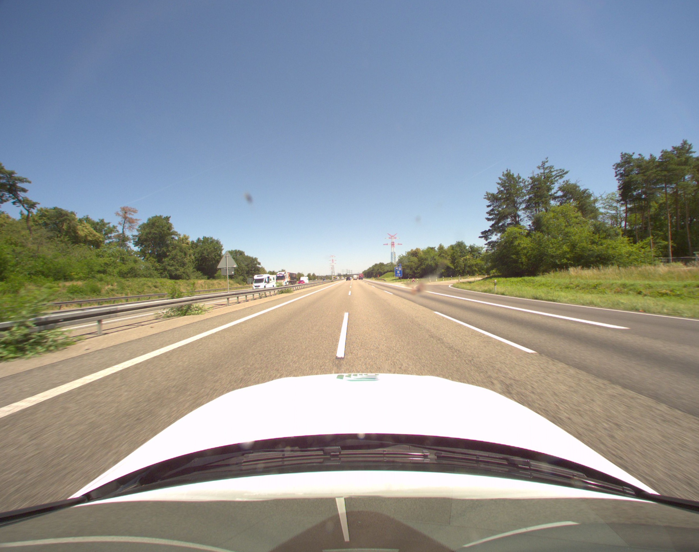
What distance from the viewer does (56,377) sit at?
13.5 feet

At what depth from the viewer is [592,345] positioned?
538cm

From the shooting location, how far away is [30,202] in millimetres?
41716

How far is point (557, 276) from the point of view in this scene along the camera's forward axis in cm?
2857

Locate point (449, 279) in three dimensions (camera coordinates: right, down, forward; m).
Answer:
(24.44, 1.26, 67.05)

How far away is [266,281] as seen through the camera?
152 ft

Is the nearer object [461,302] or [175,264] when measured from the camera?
[461,302]

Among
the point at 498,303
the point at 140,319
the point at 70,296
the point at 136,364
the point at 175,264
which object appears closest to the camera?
the point at 136,364

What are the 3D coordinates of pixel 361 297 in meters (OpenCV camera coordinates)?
(0.53, 1.67, 19.03)

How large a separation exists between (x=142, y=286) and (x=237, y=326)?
4385 cm

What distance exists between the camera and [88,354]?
5341 mm

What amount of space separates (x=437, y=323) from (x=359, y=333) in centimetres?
276

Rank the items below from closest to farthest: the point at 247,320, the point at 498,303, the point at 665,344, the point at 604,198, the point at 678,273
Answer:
the point at 665,344 < the point at 247,320 < the point at 498,303 < the point at 678,273 < the point at 604,198

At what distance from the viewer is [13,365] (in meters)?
4.79

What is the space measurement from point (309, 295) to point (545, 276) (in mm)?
27182

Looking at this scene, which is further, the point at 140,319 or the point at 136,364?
the point at 140,319

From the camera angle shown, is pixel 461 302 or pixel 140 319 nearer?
pixel 140 319

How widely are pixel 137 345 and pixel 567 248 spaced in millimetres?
40223

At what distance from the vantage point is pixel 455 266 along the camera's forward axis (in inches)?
3146

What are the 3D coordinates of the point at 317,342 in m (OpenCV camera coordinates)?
(-0.87, 1.56, 6.11)

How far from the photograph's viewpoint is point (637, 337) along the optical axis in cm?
604

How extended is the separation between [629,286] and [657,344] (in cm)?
1649

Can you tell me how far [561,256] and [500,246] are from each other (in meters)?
11.9
